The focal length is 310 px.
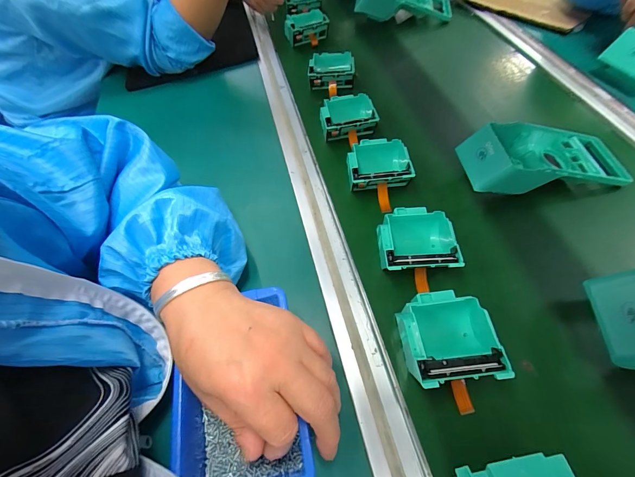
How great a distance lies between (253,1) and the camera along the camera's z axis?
2.018ft

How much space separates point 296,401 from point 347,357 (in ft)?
0.32

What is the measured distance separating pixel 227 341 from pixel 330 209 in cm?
21.8

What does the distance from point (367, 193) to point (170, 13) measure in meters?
0.42

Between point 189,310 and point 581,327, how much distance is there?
1.169ft

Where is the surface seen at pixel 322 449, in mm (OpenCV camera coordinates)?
(4, 145, 212)

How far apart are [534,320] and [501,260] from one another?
0.07 meters

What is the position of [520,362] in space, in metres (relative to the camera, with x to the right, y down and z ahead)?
(0.183, 0.111, 0.279)

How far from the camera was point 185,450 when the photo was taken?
0.25 m

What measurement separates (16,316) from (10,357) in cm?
2.5

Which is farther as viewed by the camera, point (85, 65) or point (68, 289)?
point (85, 65)

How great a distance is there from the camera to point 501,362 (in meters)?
0.25

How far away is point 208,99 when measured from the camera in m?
0.57

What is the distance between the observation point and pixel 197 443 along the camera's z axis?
25.0 centimetres

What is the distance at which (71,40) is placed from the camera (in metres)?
0.51

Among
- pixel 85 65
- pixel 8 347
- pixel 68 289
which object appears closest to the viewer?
pixel 8 347

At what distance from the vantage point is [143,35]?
501 millimetres

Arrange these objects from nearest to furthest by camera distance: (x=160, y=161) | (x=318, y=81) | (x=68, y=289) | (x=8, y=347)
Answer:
1. (x=8, y=347)
2. (x=68, y=289)
3. (x=160, y=161)
4. (x=318, y=81)

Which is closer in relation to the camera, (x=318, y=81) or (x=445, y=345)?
(x=445, y=345)

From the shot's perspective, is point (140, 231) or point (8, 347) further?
point (140, 231)

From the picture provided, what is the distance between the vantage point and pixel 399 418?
26.4 cm

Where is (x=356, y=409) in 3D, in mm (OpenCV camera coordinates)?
(33, 147, 266)

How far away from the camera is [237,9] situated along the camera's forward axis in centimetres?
64.6
